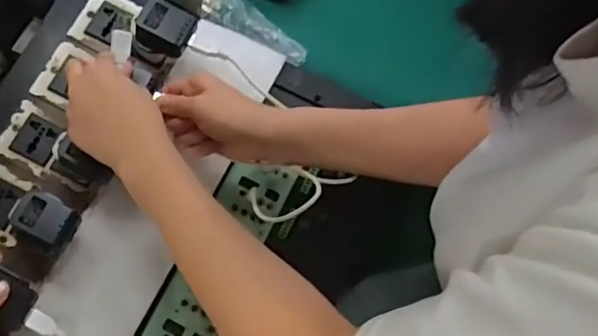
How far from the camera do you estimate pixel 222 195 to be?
510 mm

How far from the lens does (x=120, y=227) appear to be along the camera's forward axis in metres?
0.472

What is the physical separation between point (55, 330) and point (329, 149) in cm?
25.6

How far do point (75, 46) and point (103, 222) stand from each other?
0.183 m

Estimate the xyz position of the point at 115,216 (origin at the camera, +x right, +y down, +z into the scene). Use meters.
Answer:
(-0.166, 0.044, 0.474)

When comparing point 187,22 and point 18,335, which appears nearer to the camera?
point 18,335

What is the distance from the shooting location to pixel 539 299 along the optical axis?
0.534 feet

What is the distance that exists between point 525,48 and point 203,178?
0.277 metres

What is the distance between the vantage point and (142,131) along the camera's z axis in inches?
14.88

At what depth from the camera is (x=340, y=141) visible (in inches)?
16.79

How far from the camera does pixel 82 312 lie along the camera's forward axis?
444 mm

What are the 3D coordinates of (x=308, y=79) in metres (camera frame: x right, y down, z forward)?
(0.006, -0.088, 0.566)

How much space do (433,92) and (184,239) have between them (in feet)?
1.487

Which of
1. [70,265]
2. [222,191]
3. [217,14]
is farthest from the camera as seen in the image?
[217,14]

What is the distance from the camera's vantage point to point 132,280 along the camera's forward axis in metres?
0.462

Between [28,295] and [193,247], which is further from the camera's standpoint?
[28,295]

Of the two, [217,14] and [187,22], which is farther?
[217,14]

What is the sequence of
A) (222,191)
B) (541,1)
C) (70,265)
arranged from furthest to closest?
1. (222,191)
2. (70,265)
3. (541,1)

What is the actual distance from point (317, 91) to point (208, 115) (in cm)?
16.4

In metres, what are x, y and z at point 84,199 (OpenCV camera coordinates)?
(-0.197, 0.029, 0.477)

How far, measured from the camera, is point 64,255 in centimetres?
45.4

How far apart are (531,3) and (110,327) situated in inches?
15.05

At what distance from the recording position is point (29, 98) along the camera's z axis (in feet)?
1.610
